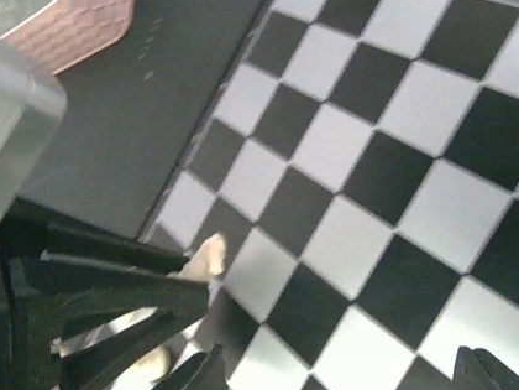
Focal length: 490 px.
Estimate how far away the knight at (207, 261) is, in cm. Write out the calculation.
True size ≈ 1.5 cm
Endpoints: (196, 252), (220, 272)
Size in pixels = √((220 − 196)² + (272 − 252)²) = 31 px
Distance from the camera = focal length × true size ÷ size in pixels = 490 × 1.5 ÷ 31 = 23.7 cm
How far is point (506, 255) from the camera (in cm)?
16.0
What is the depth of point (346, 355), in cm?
18.3
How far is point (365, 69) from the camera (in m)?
0.21
